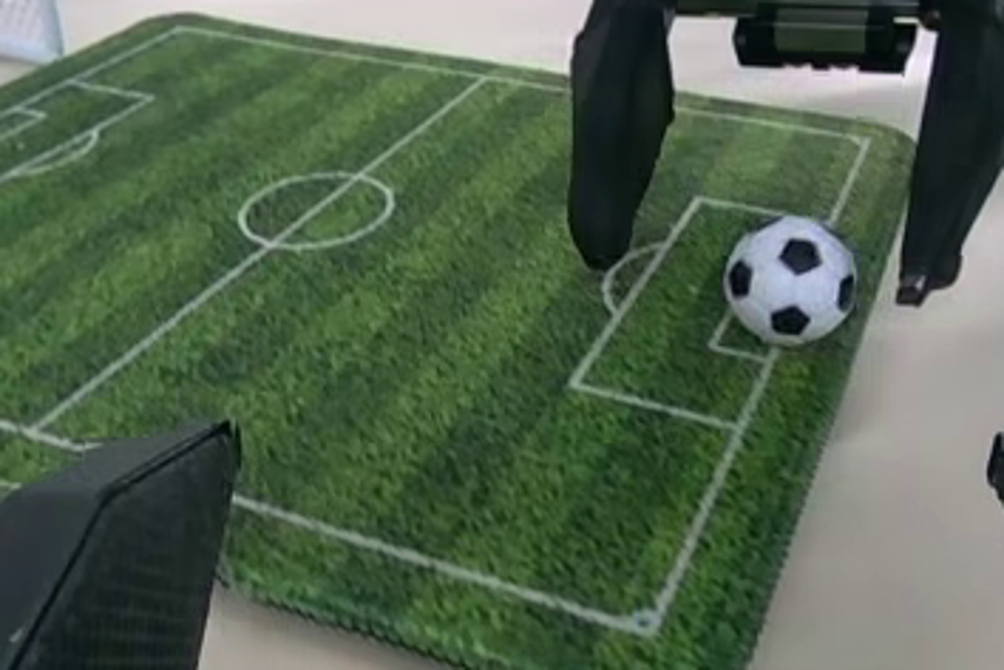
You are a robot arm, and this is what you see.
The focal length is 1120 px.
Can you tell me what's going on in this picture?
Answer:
Black gripper fingers are around a small black-and-white soccer ball on a green mat printed like a soccer field, which lies on a pale surface.
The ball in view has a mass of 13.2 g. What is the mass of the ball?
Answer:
13.2 g
the soccer ball at (789, 276) how wide
Answer:
2.3 centimetres
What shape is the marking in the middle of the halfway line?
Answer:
A circle
